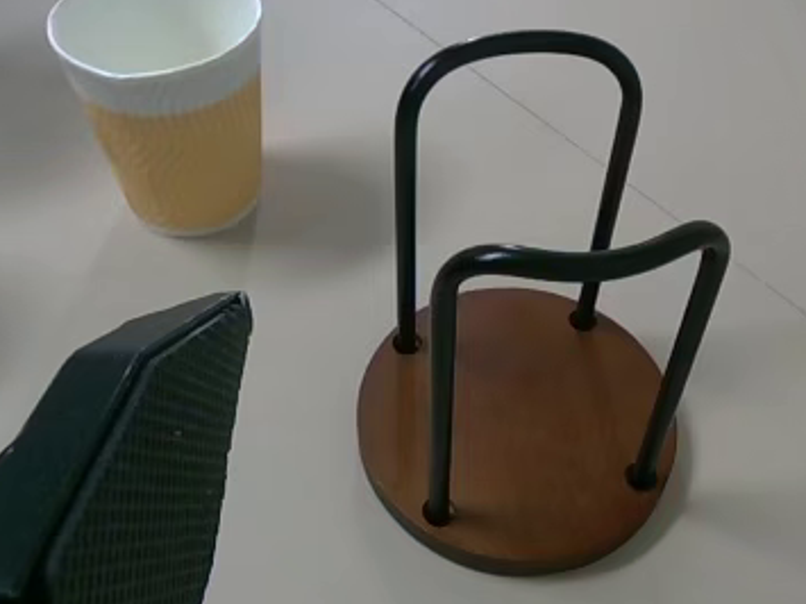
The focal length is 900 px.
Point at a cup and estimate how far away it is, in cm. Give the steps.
Position in the image: (153, 39)
Opposite edges: (82, 99), (259, 99)
Span in the image = 259 - 82 = 177 px
True span: about 6.0 cm
Distance from the camera = focal length * true span / span in the image = 900 * 6.0 / 177 = 30.5 cm
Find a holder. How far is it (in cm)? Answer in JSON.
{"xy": [548, 480], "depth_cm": 27.8}
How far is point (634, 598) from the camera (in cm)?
26.1
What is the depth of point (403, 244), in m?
0.281
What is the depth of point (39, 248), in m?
0.340
